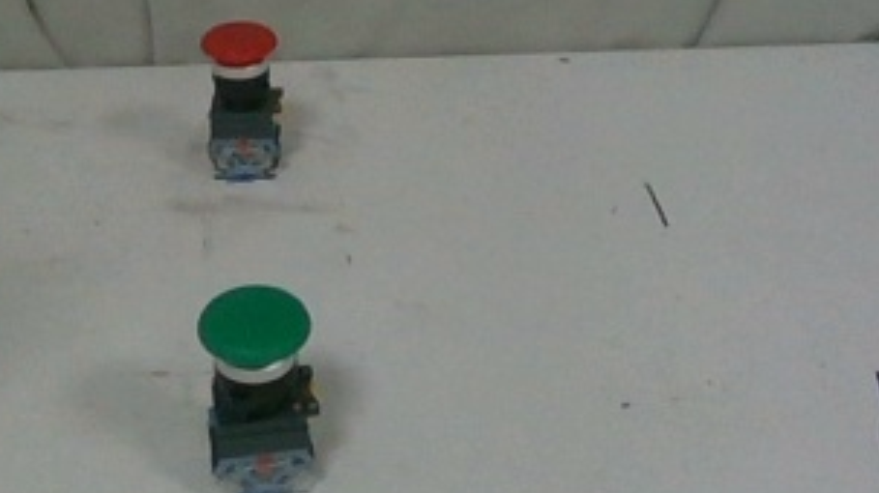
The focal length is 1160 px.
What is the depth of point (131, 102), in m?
0.673
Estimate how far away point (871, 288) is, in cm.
51.3
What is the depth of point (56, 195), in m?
0.594
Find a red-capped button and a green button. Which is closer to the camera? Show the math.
Red-capped button: at (239, 42), depth ~ 57.3 cm
Green button: at (253, 329), depth ~ 38.5 cm
Depths: 38.5 < 57.3
Closer to the camera: green button
